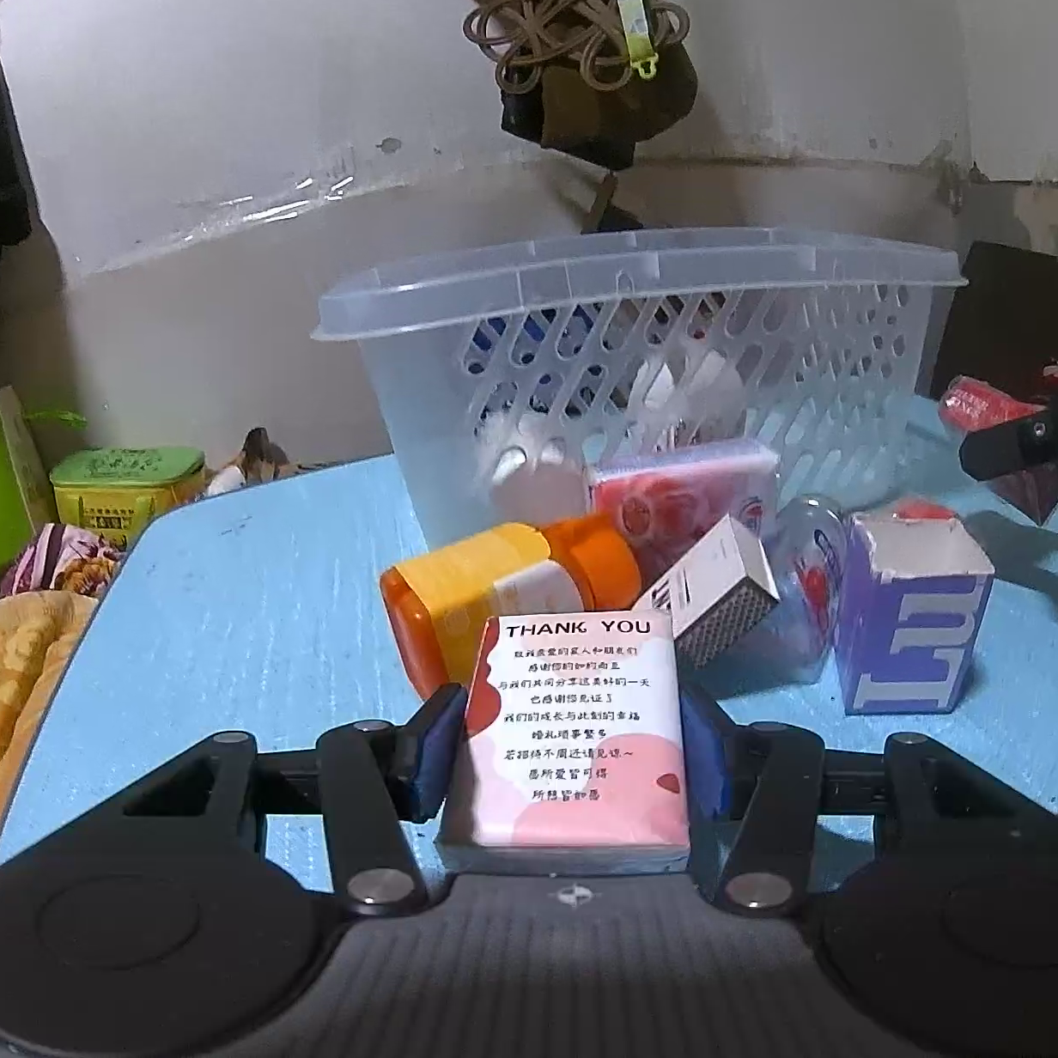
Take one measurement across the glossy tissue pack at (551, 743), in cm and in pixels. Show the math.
Actual span ≈ 4.2 cm
Endpoints: (466, 745), (682, 740)
Apparent span = √((682 - 466)² + (745 - 740)²) = 216 px
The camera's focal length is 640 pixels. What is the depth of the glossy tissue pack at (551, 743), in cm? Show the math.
Depth = focal length · actual span / apparent span = 640 · 4.2 / 216 = 12.4 cm
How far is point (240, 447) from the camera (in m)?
0.985
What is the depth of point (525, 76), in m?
0.661
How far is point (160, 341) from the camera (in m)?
0.868
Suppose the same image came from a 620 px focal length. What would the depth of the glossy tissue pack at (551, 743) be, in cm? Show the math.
Depth = focal length · actual span / apparent span = 620 · 4.2 / 216 = 12.1 cm
